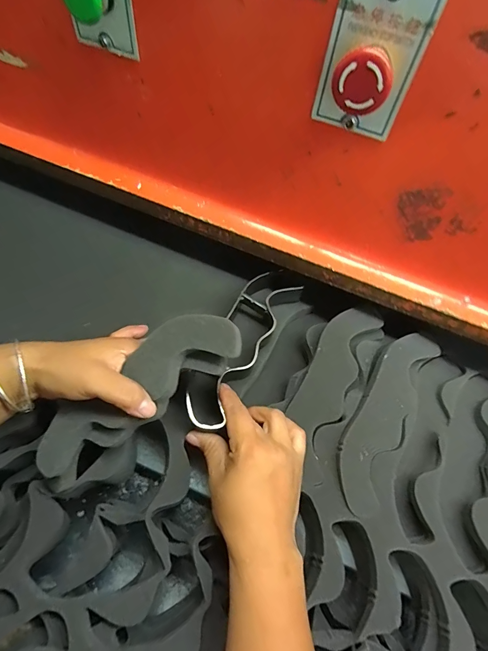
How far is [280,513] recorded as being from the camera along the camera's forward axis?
0.928 feet

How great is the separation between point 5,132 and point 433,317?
52.1 cm

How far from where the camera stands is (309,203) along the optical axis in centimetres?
35.0

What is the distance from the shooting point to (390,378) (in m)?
0.37

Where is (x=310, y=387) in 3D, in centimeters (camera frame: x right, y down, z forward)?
(7.0, 6.5, 37.6)

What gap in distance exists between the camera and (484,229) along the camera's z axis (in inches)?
11.77

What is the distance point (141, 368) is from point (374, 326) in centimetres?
25.6

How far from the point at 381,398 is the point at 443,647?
201mm

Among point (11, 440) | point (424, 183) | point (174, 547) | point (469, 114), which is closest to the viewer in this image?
point (469, 114)

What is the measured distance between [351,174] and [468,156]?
0.09 metres

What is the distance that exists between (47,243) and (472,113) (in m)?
0.48

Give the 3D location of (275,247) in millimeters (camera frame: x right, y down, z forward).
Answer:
(34, -83, 379)

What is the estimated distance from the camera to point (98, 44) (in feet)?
1.00

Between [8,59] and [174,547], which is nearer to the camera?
[174,547]

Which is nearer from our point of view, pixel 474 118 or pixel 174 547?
pixel 474 118

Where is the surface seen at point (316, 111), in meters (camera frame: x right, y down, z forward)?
(0.056, -0.167, 0.278)

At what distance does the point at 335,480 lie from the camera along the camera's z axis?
337mm

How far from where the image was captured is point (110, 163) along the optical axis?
40.4cm

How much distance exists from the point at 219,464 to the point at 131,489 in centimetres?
15.4

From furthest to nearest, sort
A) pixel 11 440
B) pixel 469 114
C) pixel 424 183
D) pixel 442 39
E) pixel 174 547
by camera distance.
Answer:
pixel 11 440, pixel 174 547, pixel 424 183, pixel 469 114, pixel 442 39

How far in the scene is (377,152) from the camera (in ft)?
0.93

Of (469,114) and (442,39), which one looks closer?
(442,39)

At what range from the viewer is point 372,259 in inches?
14.37
